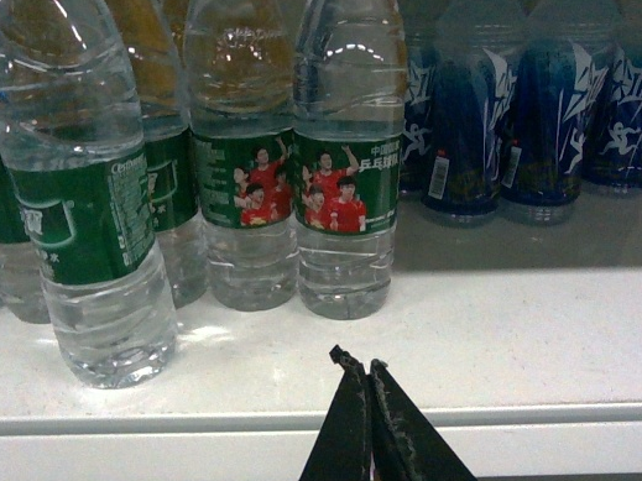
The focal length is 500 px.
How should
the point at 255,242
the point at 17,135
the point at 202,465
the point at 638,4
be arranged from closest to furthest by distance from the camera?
the point at 17,135
the point at 202,465
the point at 255,242
the point at 638,4

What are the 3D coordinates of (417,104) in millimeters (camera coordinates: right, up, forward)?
(86, 121, 449)

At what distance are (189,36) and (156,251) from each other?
0.117 metres

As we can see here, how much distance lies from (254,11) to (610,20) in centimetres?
27.9

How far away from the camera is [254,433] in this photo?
24.2cm

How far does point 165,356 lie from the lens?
273 millimetres

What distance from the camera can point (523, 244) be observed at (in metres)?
0.414

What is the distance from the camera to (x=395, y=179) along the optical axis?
0.931 ft

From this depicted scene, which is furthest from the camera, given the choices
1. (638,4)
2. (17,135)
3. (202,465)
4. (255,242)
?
(638,4)

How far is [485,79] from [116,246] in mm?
299

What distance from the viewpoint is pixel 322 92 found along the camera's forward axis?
0.847ft

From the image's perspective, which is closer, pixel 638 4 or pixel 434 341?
pixel 434 341

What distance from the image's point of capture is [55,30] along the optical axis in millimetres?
192

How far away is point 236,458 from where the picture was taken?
24.3cm

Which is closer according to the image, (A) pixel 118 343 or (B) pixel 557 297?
(A) pixel 118 343

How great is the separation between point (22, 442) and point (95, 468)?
0.038m

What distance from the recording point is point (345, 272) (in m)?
0.303

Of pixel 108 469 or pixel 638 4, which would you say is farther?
pixel 638 4

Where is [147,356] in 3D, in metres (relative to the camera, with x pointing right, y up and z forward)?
(-0.093, -0.063, 0.262)

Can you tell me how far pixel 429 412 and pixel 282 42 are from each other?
20.8 cm

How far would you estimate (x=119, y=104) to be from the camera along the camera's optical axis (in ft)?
0.694

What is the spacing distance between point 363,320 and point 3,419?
0.675 ft

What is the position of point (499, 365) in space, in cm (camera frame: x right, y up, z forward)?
(10.2, -7.2, 28.0)
